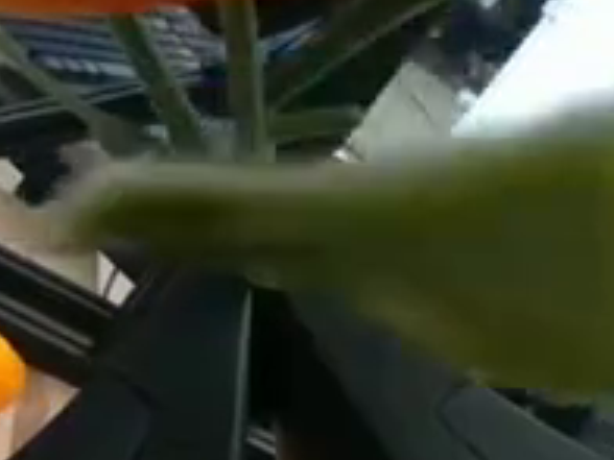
- which one is more distant the spot at (299, 305) or the spot at (95, 358)
- the spot at (95, 358)
- Camera-wise, the spot at (95, 283) or the spot at (430, 455), which is closer?
- the spot at (430, 455)
- Which lies at a shorter distance from the camera: the spot at (67, 280) or the spot at (346, 411)?
- the spot at (346, 411)
- What's the distance from my viewpoint to the spot at (368, 430)?
- 7.0 centimetres
- What's the 3D distance the spot at (299, 305) to the spot at (430, 455)?
- 2.6 centimetres
